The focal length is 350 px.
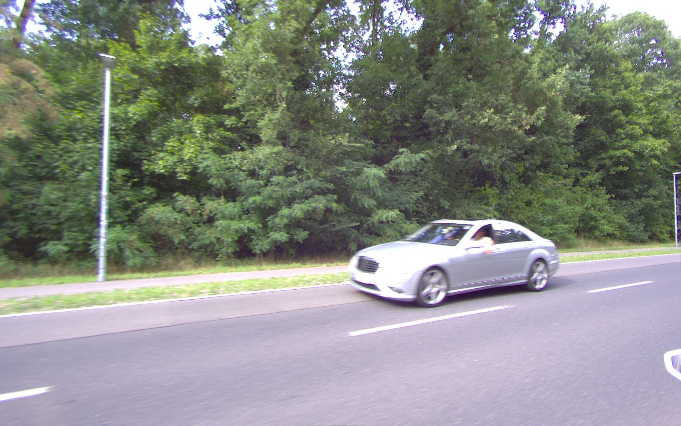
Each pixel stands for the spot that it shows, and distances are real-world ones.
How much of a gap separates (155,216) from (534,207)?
19.8m

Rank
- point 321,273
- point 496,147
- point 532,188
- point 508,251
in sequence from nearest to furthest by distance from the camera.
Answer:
point 508,251
point 321,273
point 496,147
point 532,188

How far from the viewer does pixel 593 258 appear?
13.4 metres

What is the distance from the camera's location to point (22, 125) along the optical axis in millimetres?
9178

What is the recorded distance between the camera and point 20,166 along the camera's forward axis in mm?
11267

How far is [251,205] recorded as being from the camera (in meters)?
12.3

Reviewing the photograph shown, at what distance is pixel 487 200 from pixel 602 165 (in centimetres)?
1686

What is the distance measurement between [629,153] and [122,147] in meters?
32.2

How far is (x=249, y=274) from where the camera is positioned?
9.18 metres

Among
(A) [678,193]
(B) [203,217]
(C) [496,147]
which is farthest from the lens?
(A) [678,193]

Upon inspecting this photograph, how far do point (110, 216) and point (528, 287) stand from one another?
456 inches

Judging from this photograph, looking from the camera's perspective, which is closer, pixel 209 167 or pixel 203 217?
pixel 209 167

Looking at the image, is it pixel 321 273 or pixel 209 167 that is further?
pixel 209 167

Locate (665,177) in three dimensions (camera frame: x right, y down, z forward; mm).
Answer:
(31020, -3539, 33602)

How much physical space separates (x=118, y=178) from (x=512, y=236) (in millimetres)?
12042

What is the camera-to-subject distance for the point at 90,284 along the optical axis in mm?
7922

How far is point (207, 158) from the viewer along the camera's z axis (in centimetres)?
1293

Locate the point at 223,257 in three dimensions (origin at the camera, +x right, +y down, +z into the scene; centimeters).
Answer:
(-433, 146, 1271)

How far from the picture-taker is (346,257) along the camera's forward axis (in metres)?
14.5

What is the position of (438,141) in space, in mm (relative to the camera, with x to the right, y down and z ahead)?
(5073, -3754, 18508)

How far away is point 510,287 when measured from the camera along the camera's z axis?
756cm

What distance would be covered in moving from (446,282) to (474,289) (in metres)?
0.69
